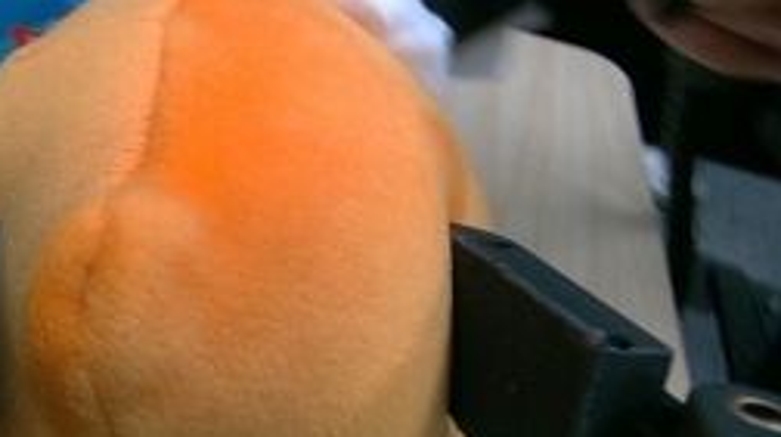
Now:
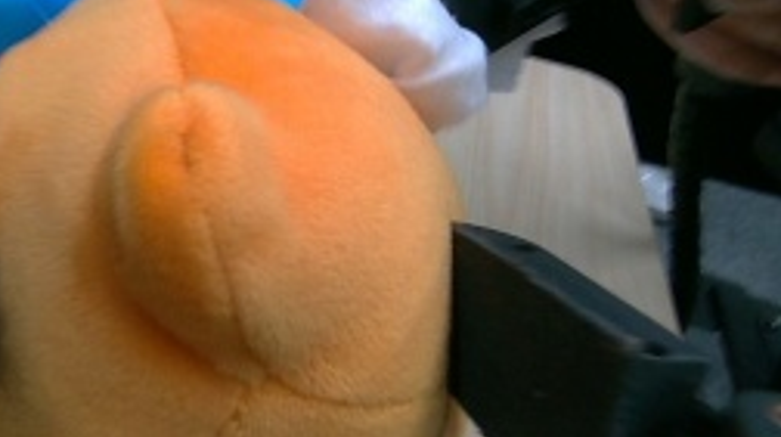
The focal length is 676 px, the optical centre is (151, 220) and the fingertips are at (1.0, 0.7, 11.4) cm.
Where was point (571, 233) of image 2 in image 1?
[573, 211]
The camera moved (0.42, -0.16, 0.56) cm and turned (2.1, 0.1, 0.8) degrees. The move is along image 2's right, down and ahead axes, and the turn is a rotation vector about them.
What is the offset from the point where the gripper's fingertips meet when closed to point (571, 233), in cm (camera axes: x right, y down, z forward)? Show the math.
Same point in image 1: (573, 211)
Lens distortion: small
Corrected for the turn = (573, 211) rotated by (-2.1, -0.1, -0.8) degrees = (571, 230)
Parallax in y = 230 − 233 = -3 px, too small to triangulate
Depth by eye ≈ 28.8 cm
Right of the camera ≈ 18.1 cm
Down from the camera ≈ 0.6 cm
Offset = (right, down, depth) − fingertips = (18.1, 0.6, 28.8) − (1.0, 0.7, 11.4) = (17.1, -0.1, 17.4) cm
Would closing now pinch that exact spot? no
